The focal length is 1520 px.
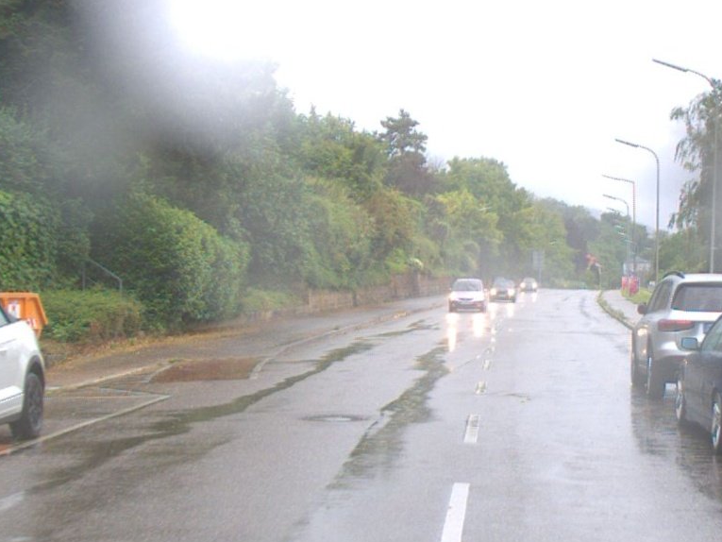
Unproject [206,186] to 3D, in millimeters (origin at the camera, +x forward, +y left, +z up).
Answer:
(39051, 3893, 2035)

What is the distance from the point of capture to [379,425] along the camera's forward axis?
16397mm

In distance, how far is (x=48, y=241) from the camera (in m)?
33.9

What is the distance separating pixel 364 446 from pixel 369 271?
211ft

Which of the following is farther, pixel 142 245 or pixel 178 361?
pixel 142 245

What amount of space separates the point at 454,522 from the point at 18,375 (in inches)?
263

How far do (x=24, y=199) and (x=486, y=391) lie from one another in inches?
571

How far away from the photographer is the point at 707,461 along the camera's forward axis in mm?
13109

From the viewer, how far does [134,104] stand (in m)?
36.2

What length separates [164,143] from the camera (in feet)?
129

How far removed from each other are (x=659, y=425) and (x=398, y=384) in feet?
22.8

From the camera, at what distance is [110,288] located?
119 ft

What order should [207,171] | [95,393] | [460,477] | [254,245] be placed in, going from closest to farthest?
1. [460,477]
2. [95,393]
3. [207,171]
4. [254,245]

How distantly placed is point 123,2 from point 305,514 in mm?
25626

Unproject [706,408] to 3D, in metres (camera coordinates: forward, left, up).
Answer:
(15.30, -3.52, -1.34)

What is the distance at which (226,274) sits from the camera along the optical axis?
39678 millimetres

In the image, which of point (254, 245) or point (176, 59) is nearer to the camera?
point (176, 59)

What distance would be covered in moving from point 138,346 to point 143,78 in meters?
6.48

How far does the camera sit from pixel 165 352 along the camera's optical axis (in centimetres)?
3229

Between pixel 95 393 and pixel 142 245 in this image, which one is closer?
pixel 95 393

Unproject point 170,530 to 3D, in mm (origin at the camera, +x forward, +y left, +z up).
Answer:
(9465, 1159, -1511)

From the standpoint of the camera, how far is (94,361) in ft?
99.8

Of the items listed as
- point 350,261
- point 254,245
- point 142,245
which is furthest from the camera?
point 350,261
